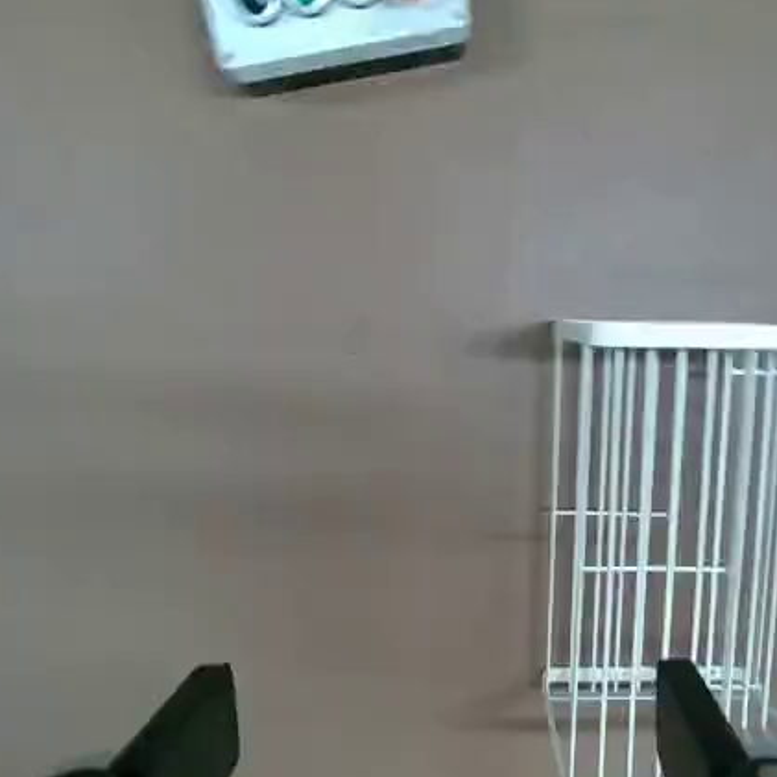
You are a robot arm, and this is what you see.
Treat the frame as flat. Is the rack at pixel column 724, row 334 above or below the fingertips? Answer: above
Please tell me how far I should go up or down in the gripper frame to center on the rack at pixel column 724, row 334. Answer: 2.8 inches up
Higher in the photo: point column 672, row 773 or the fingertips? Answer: the fingertips
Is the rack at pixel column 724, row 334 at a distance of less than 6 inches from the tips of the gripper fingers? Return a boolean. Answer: false
